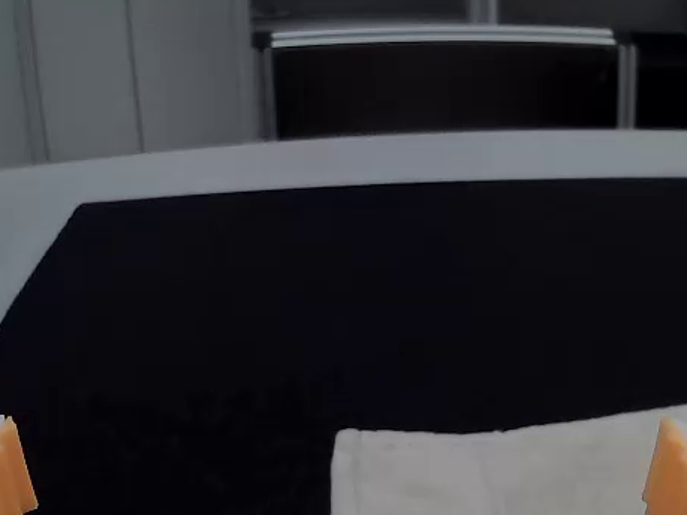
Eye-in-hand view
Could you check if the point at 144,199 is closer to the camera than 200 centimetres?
yep
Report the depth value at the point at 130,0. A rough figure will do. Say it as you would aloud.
three hundred forty-two centimetres
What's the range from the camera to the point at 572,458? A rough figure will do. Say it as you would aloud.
forty-three centimetres
